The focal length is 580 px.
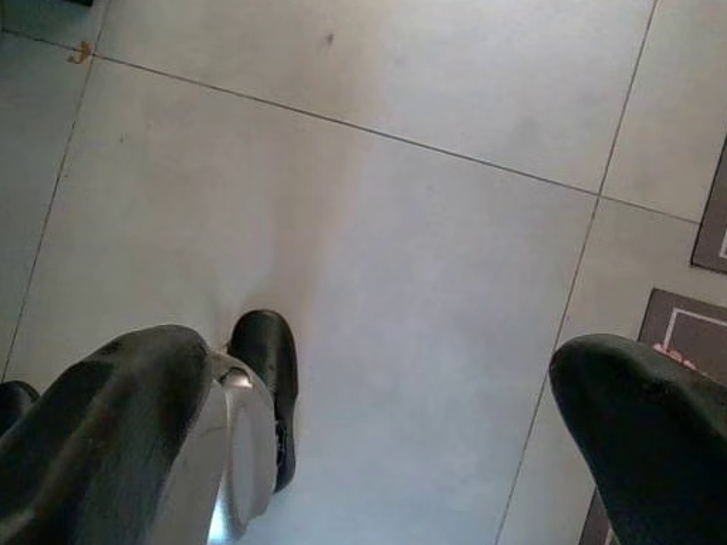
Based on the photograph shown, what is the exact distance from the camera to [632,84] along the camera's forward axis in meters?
0.613

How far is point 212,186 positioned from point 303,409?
257 millimetres

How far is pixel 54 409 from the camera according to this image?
6.4 cm

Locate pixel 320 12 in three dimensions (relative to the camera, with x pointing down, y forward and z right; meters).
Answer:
(-0.267, 0.589, -0.045)

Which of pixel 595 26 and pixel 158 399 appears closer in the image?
pixel 158 399

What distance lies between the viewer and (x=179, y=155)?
0.587m

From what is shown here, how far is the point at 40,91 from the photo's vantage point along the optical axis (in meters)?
0.577

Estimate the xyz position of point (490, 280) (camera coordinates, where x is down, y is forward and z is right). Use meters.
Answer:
(0.010, 0.616, 0.135)

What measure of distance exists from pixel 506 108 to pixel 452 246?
6.08 inches

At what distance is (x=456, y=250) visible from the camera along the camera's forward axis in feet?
2.011

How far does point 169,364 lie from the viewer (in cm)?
8.6

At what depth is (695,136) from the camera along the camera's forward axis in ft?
2.035

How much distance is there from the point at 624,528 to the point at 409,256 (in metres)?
0.530

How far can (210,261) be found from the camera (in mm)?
596

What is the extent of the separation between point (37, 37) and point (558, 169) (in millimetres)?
564

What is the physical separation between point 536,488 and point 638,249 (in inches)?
11.09

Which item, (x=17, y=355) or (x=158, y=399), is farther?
(x=17, y=355)

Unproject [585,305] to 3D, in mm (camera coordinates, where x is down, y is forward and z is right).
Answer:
(37, 621, 237)

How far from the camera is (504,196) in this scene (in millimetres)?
613

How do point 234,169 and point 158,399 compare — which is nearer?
point 158,399

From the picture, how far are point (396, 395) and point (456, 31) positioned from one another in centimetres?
38.7
